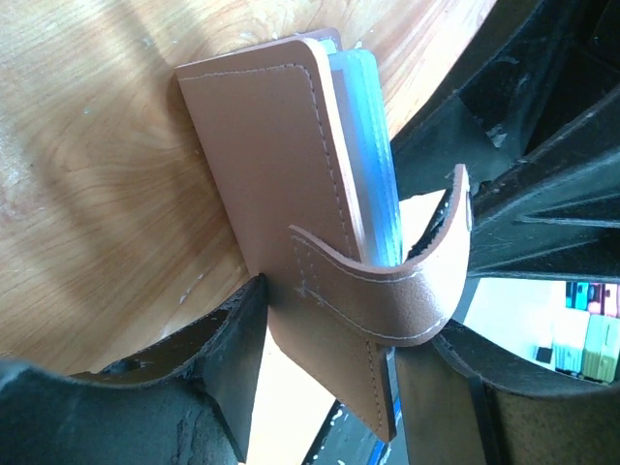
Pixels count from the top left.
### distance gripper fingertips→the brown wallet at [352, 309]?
5.0 cm.

